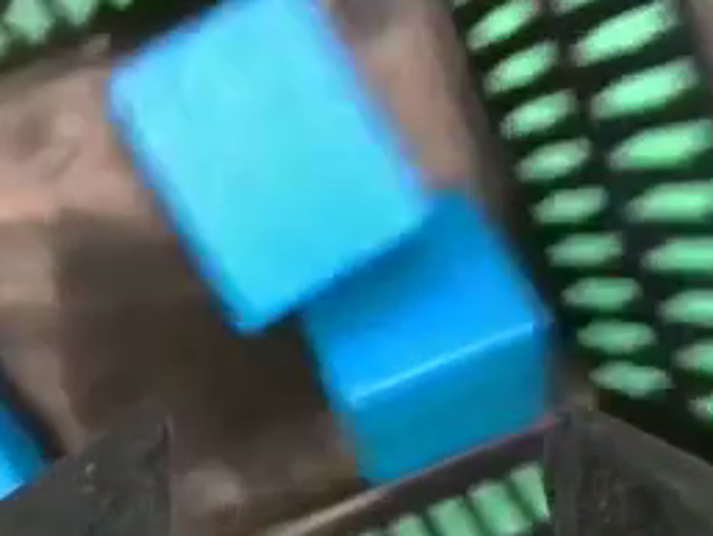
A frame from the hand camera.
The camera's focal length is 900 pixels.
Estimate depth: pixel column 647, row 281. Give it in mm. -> It's 118 millimetres away.
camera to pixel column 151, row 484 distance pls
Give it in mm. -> About 91 millimetres from the camera.
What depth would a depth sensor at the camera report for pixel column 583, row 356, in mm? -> Roughly 140 millimetres.
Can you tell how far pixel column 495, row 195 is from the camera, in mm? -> Close to 141 millimetres.
